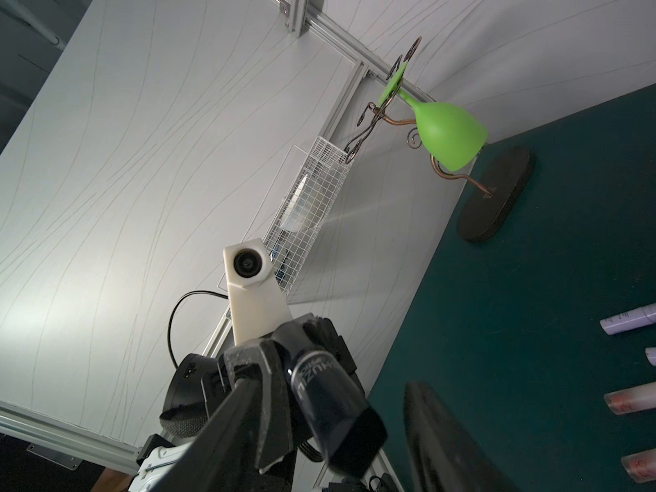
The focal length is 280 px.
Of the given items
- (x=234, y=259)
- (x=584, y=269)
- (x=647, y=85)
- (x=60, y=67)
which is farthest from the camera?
(x=60, y=67)

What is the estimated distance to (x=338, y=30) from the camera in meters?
0.66

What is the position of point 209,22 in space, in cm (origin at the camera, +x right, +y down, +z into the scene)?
(-28.1, -49.5, 64.2)

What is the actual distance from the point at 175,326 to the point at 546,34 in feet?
2.94

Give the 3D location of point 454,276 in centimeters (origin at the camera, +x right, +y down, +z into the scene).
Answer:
(27.5, 6.0, 60.5)

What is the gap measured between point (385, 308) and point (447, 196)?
0.33 meters

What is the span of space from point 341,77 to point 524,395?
2.323 ft

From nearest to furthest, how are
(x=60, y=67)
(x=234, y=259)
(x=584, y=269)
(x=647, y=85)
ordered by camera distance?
(x=234, y=259) < (x=584, y=269) < (x=647, y=85) < (x=60, y=67)

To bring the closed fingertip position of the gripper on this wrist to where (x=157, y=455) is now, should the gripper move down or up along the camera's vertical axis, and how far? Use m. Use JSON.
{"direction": "down", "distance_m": 0.178}

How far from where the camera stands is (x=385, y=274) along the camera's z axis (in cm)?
72.9

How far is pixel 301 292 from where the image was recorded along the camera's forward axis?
695 millimetres

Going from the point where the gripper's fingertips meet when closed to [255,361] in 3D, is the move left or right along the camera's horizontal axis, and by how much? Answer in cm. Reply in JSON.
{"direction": "left", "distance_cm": 3.9}

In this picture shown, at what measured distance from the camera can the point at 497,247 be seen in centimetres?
54.0

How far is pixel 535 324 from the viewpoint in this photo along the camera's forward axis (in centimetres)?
41.0

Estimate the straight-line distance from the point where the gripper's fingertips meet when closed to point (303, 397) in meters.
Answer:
0.02

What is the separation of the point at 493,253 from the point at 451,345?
0.603 feet

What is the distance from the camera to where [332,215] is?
692 millimetres

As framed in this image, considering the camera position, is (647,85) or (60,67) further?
(60,67)

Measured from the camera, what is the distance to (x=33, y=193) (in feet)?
1.96

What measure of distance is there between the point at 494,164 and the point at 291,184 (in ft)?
1.56

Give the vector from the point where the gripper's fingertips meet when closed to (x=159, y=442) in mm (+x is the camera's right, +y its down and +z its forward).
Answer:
(-201, 170, 235)

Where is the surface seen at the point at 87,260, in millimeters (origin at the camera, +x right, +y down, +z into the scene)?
(-545, 31, 620)

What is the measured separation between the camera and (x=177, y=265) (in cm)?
65.1

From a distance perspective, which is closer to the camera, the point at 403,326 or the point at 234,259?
the point at 234,259

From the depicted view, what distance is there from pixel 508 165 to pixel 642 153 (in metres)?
0.21

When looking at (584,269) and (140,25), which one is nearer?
(584,269)

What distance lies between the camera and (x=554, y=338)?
1.246 ft
